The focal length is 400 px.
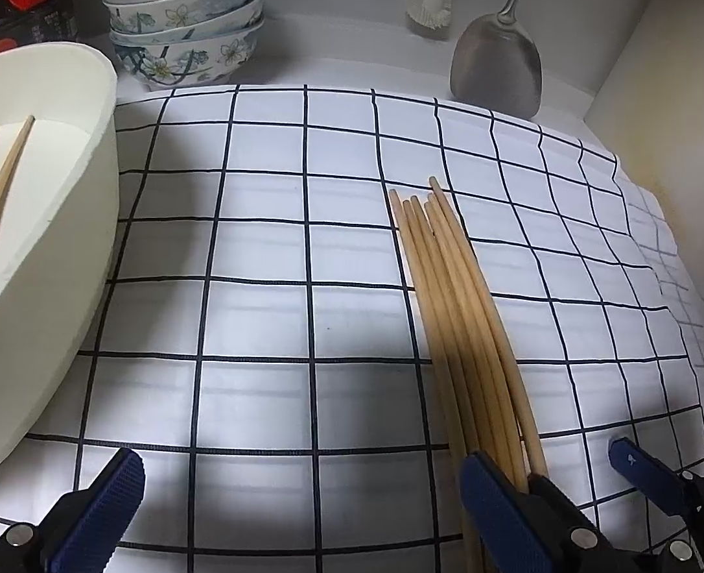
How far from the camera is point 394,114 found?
0.259 metres

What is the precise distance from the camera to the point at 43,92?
0.175 metres

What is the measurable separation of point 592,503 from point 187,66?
353 millimetres

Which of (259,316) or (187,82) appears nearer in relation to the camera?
(259,316)

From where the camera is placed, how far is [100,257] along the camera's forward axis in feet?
0.435

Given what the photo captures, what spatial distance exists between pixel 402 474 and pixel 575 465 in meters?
0.096

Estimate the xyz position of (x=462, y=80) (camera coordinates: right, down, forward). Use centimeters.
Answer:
(9.6, -17.4, 29.6)

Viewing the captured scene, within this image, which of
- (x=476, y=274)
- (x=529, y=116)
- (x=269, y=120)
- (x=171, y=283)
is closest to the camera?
(x=171, y=283)

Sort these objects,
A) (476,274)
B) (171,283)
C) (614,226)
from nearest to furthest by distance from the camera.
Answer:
(171,283)
(476,274)
(614,226)

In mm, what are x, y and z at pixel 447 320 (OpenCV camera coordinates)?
(46, 15, 186)

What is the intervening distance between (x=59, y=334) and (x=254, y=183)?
0.137 m

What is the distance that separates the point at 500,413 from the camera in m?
0.165

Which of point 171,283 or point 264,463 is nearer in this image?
point 264,463

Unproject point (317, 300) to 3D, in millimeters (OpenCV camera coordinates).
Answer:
(-16, 6, 181)

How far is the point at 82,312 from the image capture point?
124mm

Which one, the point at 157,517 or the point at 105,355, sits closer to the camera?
the point at 157,517

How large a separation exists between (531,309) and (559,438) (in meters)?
0.072

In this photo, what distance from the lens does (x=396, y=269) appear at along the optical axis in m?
0.201

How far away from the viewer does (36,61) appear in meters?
0.159

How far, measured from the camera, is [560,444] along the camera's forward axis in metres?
0.166

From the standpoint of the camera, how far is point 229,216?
0.653 ft

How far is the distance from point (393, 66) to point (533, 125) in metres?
0.154
